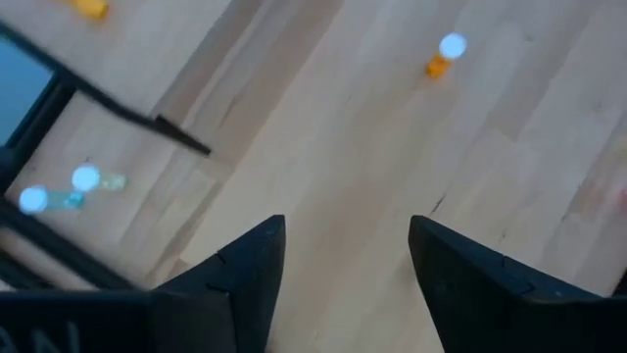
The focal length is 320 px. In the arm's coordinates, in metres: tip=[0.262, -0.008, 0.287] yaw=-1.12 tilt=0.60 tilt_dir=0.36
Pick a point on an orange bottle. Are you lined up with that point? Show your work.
Orange bottle: at (452, 50)
Spot straight below the gripper: (310, 252)
Gap right in the image: about 0.151 m
Gap up in the image: about 0.213 m
Image right, in the arm's axes = (cos(yaw), sin(yaw)) = (cos(-1.12), sin(-1.12)) = (0.436, -0.900)
Image up, in the arm's axes = (-sin(yaw), cos(yaw)) = (0.900, 0.436)
Move = gap right * image right + gap up * image up = 0.151 * (0.436, -0.900) + 0.213 * (0.900, 0.436) = (0.258, -0.043) m
Target = tip + move = (0.262, -0.008) + (0.258, -0.043) = (0.520, -0.051) m
Distance to move = sqrt(0.258^2 + (-0.043)^2) = 0.262 m
Lined up (within 0.02 m)? 0.262 >= 0.02, so no
